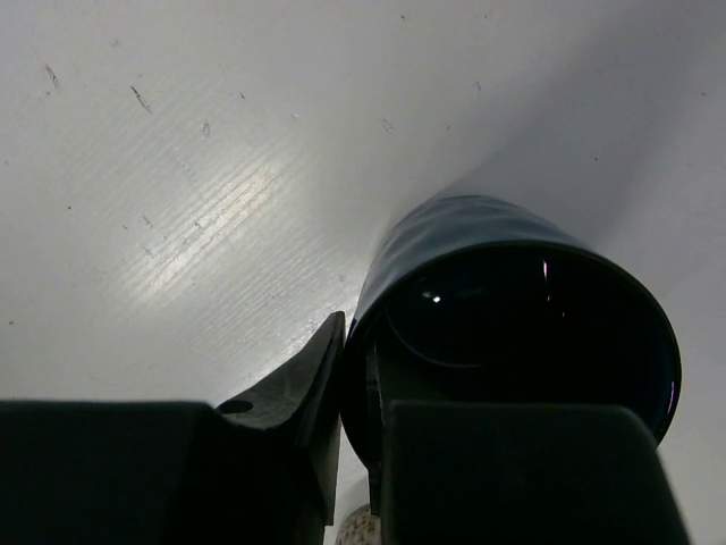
**Question:** What distance is the spot at (402, 186) from the camera at? (Unit: centimetres)
**Answer:** Around 18.6 centimeters.

**Question:** What distance is the spot at (135, 206) from the camera at? (Unit: centimetres)
**Answer:** Around 19.5 centimeters.

**Question:** What distance is the spot at (454, 23) from the camera at? (Unit: centimetres)
**Answer:** Around 16.6 centimeters.

**Question:** What distance is the spot at (227, 309) from the camera at? (Unit: centimetres)
**Answer:** Around 20.9 centimeters.

**Question:** What distance is the spot at (389, 284) from the camera at? (Unit: centimetres)
**Answer:** Around 12.1 centimeters.

**Question:** What distance is the spot at (109, 140) from the camera at? (Unit: centimetres)
**Answer:** Around 18.7 centimeters.

